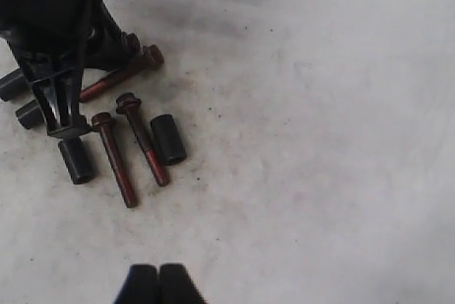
| the sleeve near (166, 140) span across | 0.02 m |
| the sleeve near (166, 140) actual length | 0.04 m |
| camera range to the sleeve near (166, 140) | 0.34 m |
